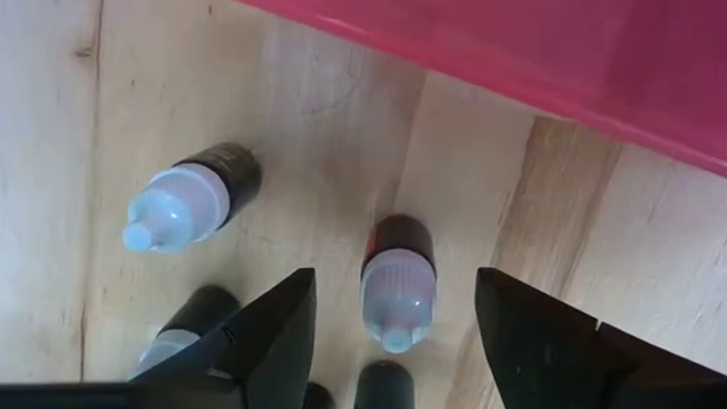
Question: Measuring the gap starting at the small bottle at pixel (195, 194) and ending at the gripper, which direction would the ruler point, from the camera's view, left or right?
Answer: Right

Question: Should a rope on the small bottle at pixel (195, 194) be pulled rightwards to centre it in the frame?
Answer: Yes

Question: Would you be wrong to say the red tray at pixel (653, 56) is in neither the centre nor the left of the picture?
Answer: No

